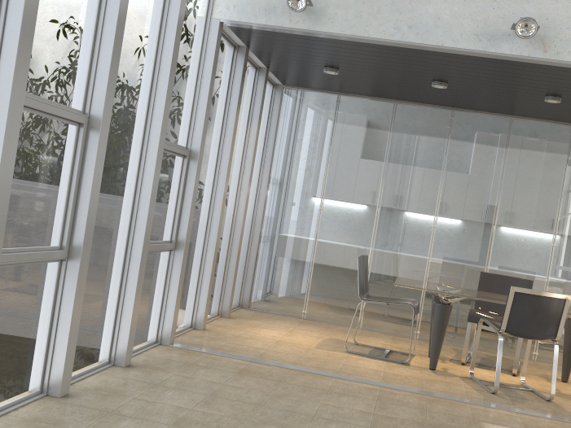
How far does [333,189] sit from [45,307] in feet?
16.0

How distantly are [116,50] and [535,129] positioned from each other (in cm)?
544

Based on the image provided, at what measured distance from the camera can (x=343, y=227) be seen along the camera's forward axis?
8.46m

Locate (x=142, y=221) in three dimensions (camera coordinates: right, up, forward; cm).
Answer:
(-98, -5, 503)

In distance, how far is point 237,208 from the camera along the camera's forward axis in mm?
7737

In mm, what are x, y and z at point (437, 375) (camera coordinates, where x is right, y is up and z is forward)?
(1362, -1445, 6390)

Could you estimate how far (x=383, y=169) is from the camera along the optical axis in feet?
27.6

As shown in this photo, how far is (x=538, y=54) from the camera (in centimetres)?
545

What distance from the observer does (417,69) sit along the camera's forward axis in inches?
257

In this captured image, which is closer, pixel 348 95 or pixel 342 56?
pixel 342 56

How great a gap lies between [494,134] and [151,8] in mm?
4688

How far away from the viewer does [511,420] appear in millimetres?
5175

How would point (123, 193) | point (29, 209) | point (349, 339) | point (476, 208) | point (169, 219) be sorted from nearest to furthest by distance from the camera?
point (29, 209), point (123, 193), point (169, 219), point (349, 339), point (476, 208)

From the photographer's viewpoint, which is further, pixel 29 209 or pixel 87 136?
pixel 87 136

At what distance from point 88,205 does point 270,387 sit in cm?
188

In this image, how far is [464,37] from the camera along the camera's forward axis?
5552mm

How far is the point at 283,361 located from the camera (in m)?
6.00

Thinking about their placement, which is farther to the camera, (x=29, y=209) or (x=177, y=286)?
(x=177, y=286)

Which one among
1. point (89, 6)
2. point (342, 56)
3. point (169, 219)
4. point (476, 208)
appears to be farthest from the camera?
point (476, 208)

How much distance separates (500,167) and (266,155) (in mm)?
2718

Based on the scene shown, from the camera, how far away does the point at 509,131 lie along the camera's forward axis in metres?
8.16

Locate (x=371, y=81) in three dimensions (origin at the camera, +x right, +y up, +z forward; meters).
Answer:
(0.89, 1.37, 7.47)

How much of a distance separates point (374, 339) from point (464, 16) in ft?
12.1
